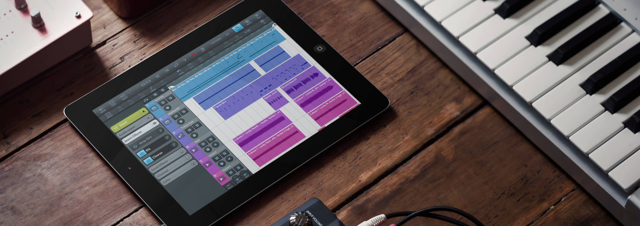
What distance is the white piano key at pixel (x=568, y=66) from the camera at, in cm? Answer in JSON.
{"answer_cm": 75.3}
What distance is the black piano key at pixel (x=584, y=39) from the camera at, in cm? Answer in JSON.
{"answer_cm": 75.7}
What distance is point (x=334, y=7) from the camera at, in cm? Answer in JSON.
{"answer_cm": 83.6}
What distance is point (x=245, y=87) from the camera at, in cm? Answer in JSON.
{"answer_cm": 76.2}
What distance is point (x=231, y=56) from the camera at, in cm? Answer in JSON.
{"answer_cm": 77.6}
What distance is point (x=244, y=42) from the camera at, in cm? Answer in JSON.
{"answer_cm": 78.2}
